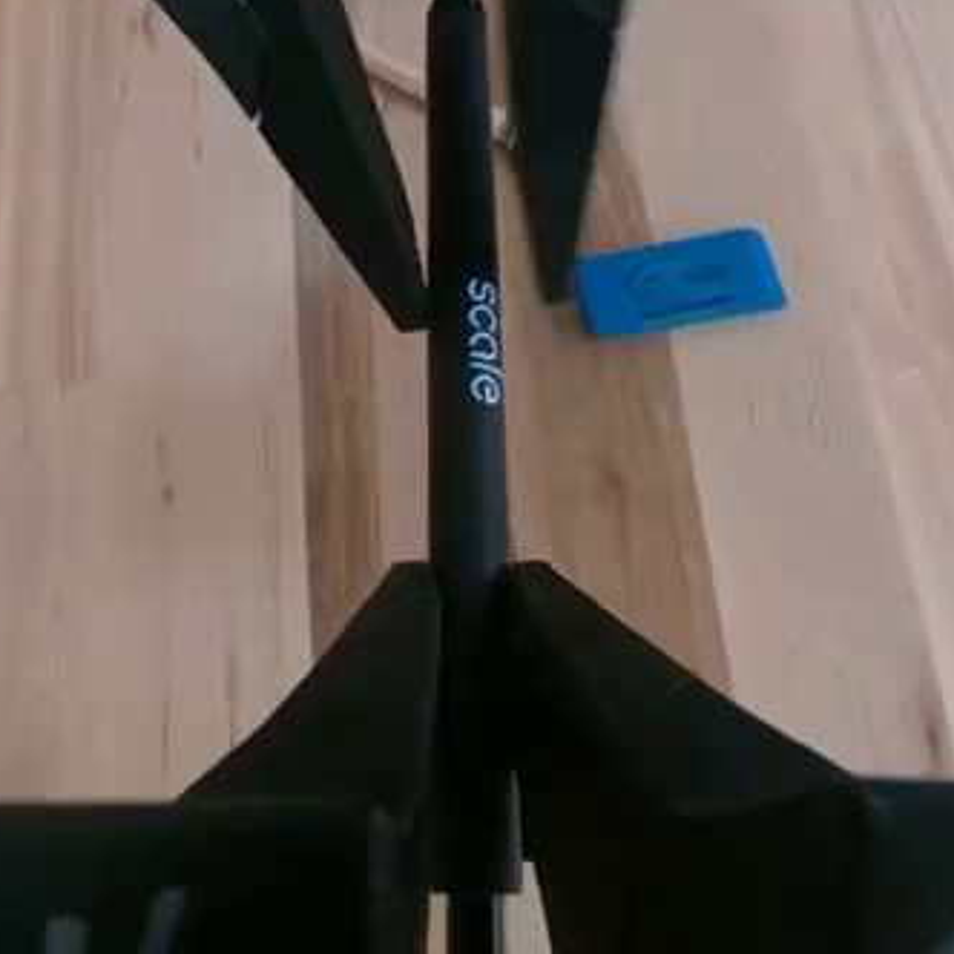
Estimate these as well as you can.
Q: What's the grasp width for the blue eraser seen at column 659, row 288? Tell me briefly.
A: Best guess: 20 mm.
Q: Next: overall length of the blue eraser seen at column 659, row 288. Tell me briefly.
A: 48 mm end to end.
